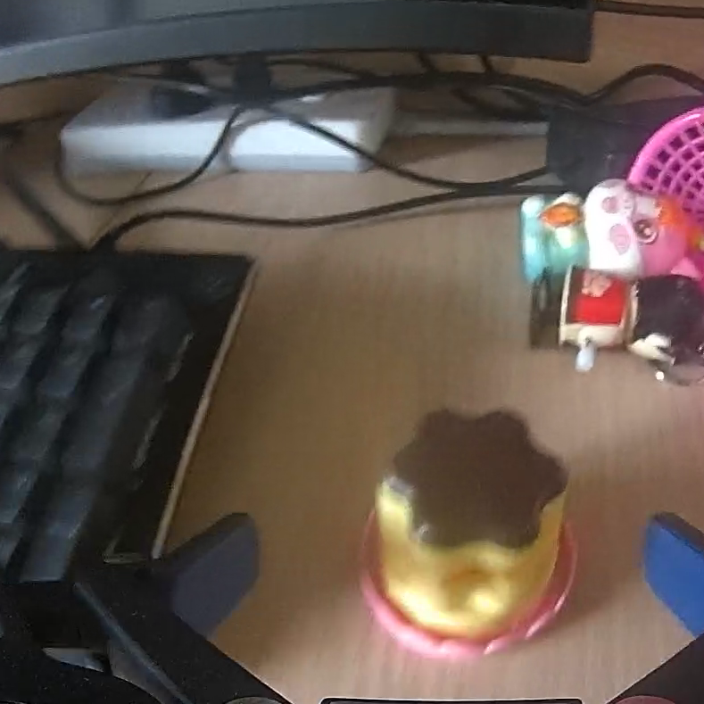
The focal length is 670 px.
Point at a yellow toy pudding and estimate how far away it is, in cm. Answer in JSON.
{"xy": [468, 503], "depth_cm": 13.4}
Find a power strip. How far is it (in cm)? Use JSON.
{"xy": [141, 125], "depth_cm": 30.9}
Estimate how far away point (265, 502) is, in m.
0.182
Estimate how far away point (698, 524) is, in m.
0.179
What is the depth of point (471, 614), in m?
0.144
